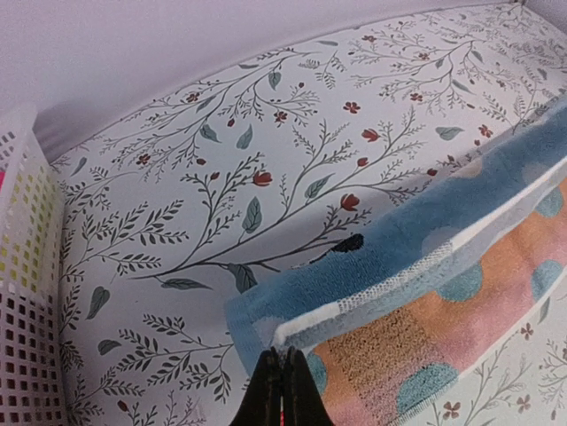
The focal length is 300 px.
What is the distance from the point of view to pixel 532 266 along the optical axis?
17.9 centimetres

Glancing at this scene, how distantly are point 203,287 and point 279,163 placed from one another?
119 mm

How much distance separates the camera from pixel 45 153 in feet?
1.03

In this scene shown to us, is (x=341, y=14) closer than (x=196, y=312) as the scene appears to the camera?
No

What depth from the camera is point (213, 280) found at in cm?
21.1

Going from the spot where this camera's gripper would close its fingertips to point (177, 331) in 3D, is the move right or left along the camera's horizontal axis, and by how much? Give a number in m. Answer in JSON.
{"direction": "left", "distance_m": 0.074}

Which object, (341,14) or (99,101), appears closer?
(99,101)

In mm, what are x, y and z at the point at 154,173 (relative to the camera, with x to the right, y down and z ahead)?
(-119, -34, 267)

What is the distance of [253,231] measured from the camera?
8.93 inches

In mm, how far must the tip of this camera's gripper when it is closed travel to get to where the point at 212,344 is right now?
114

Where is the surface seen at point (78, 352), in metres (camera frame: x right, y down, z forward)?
(-0.165, 0.117, 0.190)

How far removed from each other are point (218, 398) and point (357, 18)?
477 millimetres

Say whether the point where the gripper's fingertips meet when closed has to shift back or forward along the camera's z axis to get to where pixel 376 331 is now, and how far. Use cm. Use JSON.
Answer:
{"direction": "forward", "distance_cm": 8.1}

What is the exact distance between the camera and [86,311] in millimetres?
207

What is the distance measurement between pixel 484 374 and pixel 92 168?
1.314ft

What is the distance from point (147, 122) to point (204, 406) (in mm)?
282

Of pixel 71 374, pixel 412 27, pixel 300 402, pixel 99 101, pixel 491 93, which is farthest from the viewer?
pixel 412 27

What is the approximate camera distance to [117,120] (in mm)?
319

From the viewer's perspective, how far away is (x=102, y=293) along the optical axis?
0.21m

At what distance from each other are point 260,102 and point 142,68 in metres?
0.15

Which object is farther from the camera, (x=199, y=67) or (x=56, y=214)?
(x=199, y=67)

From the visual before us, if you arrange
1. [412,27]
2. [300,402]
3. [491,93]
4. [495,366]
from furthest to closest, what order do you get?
[412,27], [491,93], [495,366], [300,402]

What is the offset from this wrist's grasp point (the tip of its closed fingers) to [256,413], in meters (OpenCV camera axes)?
(-0.006, -0.005, -0.035)

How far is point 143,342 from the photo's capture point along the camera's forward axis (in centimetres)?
19.2

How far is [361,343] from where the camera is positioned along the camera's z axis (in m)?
0.17

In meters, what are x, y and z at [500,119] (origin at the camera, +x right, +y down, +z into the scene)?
(0.237, -0.097, 0.257)

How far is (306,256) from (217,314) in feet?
0.25
